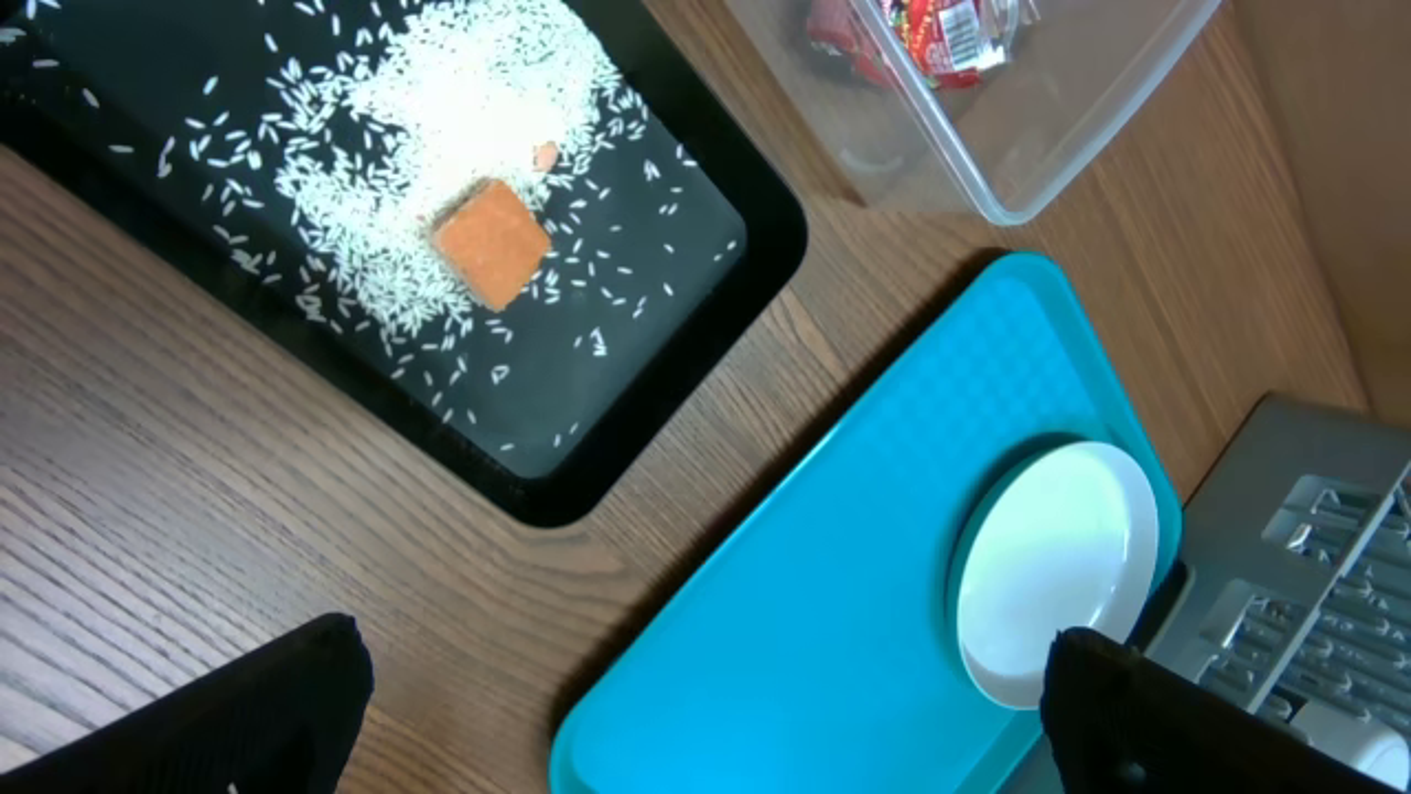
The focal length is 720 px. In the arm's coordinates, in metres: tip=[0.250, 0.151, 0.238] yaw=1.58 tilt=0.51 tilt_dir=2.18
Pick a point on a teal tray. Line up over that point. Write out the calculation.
Teal tray: at (785, 687)
Spot straight below the gripper: (472, 383)
Gap right in the image ≈ 0.166 m
Gap up in the image ≈ -0.189 m
Image right, in the arm's axes = (cos(yaw), sin(yaw)) = (cos(1.58), sin(1.58)) = (-0.009, 1.000)
Image up, in the arm's axes = (-sin(yaw), cos(yaw)) = (-1.000, -0.009)
Move = gap right * image right + gap up * image up = 0.166 * (-0.009, 1.000) + (-0.189) * (-1.000, -0.009) = (0.188, 0.168) m
Target = tip + move = (0.250, 0.151) + (0.188, 0.168) = (0.438, 0.319) m
Length of the move = sqrt(0.188^2 + 0.168^2) = 0.252 m
Lined up already (within 0.02 m)? 0.252 >= 0.02, so no
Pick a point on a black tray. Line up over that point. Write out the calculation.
Black tray: at (545, 484)
Spot straight below the gripper: (472, 383)
Gap right in the image ≈ 0.030 m
Gap up in the image ≈ -0.048 m
Image right, in the arm's axes = (cos(yaw), sin(yaw)) = (cos(1.58), sin(1.58)) = (-0.009, 1.000)
Image up, in the arm's axes = (-sin(yaw), cos(yaw)) = (-1.000, -0.009)
Move = gap right * image right + gap up * image up = 0.030 * (-0.009, 1.000) + (-0.048) * (-1.000, -0.009) = (0.048, 0.030) m
Target = tip + move = (0.250, 0.151) + (0.048, 0.030) = (0.298, 0.181) m
Length of the move = sqrt(0.048^2 + 0.030^2) = 0.057 m
Lined up already (within 0.02 m)? 0.057 >= 0.02, so no
